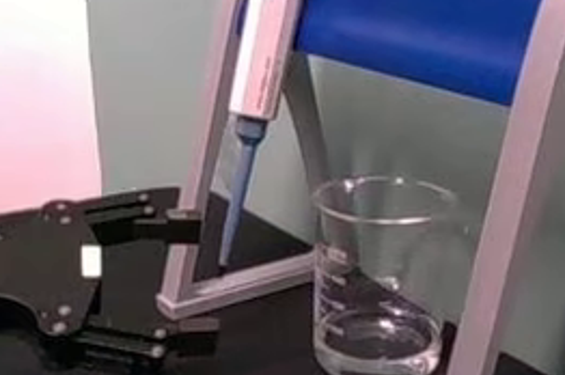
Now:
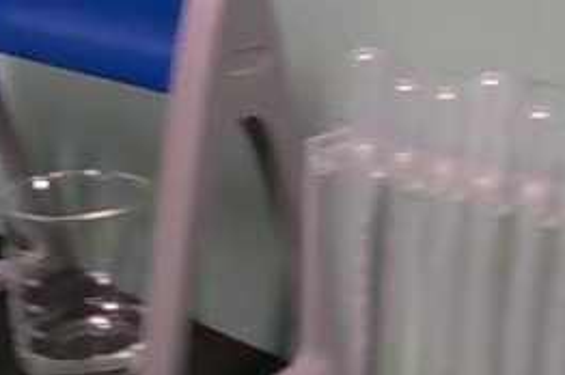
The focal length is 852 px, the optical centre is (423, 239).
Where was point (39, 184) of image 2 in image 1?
[348, 186]
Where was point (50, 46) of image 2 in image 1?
[388, 55]
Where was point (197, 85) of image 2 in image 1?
[541, 97]
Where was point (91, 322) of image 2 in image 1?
[380, 324]
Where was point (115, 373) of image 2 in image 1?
out of view
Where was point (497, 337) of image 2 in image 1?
out of view
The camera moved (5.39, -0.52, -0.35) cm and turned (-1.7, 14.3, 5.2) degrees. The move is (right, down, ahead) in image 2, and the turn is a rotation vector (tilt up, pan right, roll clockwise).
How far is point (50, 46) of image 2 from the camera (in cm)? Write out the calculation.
Match in image 1: (388, 55)
Lens distortion: small
Corrected for the turn = (388, 55) rotated by (1.7, -14.3, -5.2) degrees = (148, 33)
Disparity in x = 148 - 50 = 98 px
Pixels from centre = 148 - 423 = -275 px
Depth = (focal length * move right - pixels from centre * move ahead) / disparity = (852 * 5.39 - (-275) * (-0.35)) / 98 = (4592.28 - 96.25) / 98 = 4496.03 / 98 = 45.9 cm
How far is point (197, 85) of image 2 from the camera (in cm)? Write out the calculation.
Match in image 1: (541, 97)
Lens distortion: small
Corrected for the turn = (541, 97) rotated by (1.7, -14.3, -5.2) degrees = (313, 71)
Disparity in x = 313 - 197 = 116 px
Pixels from centre = 313 - 423 = -110 px
Depth = (focal length * move right - pixels from centre * move ahead) / disparity = (852 * 5.39 - (-110) * (-0.35)) / 116 = (4592.28 - 38.5) / 116 = 4553.78 / 116 = 39.3 cm
